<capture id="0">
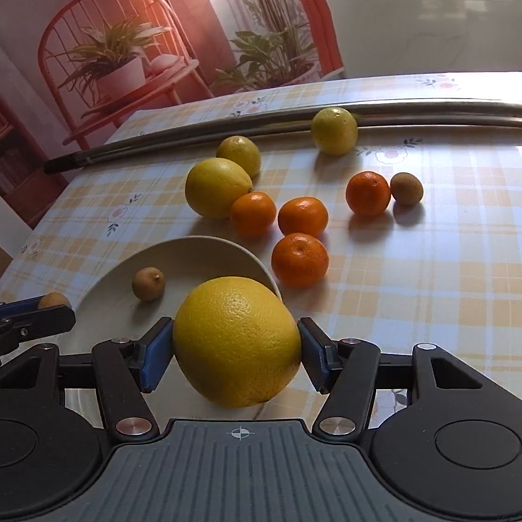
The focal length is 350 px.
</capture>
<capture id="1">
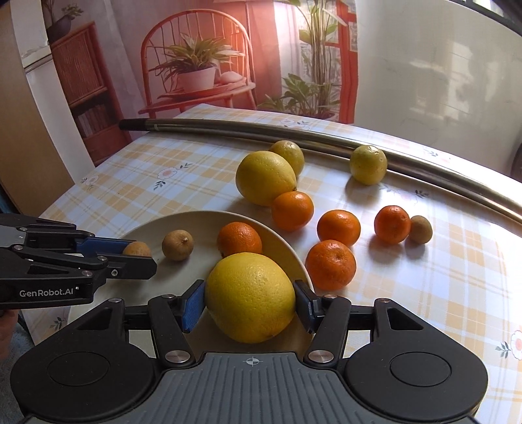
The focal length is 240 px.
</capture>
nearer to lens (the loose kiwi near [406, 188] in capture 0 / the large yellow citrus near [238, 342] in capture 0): The large yellow citrus
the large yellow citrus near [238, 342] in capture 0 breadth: 45 millimeters
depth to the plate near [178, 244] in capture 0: 288 millimeters
